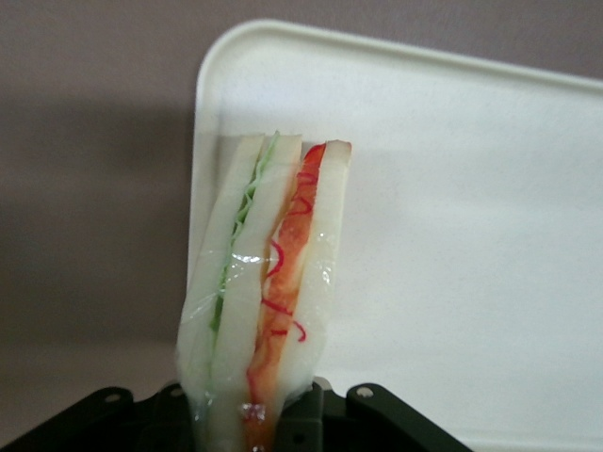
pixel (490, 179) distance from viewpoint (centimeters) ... 20.6
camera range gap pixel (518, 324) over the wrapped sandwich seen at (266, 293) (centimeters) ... 13.2
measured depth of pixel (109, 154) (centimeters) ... 19.1
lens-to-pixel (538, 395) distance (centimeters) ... 26.5
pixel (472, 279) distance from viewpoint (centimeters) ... 22.8
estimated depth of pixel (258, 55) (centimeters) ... 17.8
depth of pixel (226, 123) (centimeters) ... 18.6
